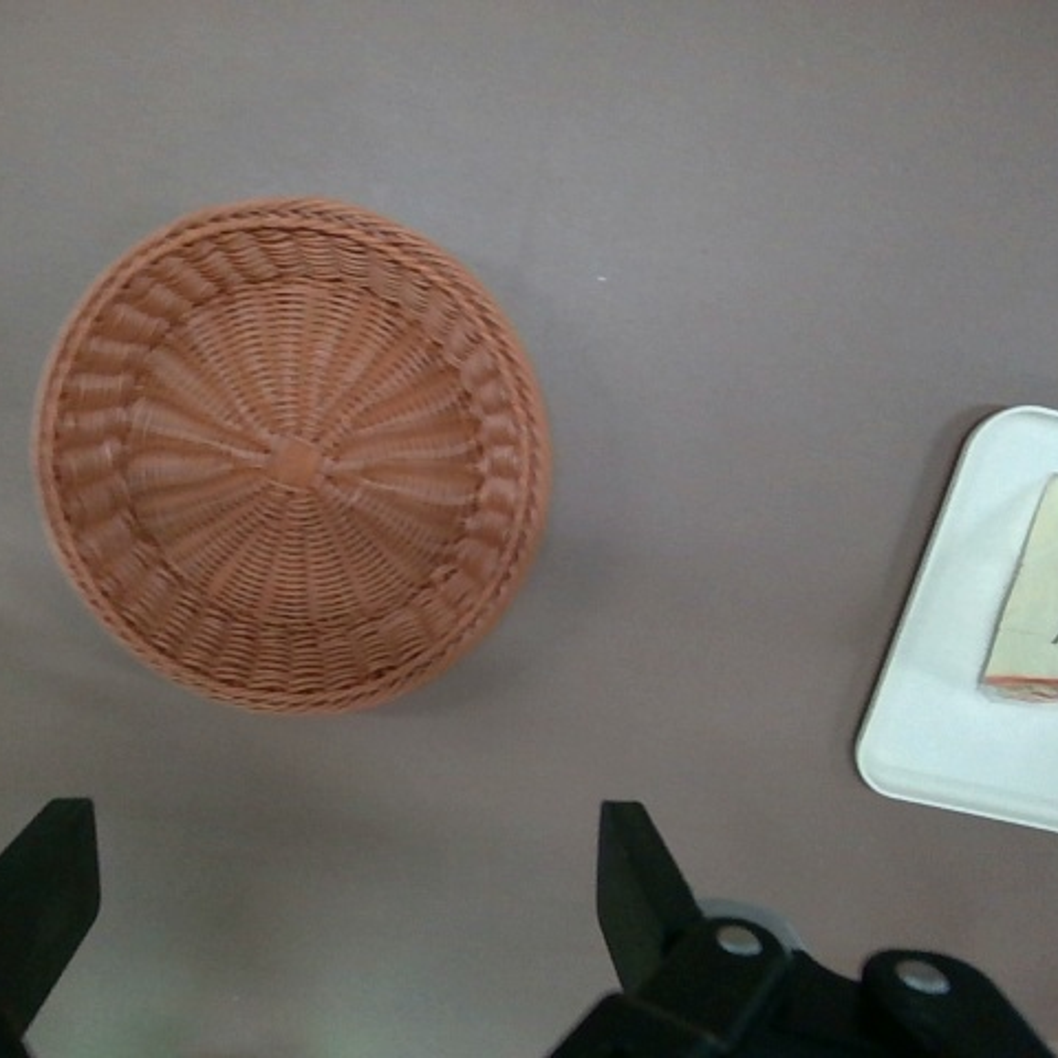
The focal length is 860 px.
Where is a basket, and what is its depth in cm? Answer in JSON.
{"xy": [292, 439], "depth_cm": 51.8}
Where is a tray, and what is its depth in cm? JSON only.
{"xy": [937, 743], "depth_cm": 56.4}
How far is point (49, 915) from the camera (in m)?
0.129
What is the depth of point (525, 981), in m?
0.614
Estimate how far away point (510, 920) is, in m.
0.603
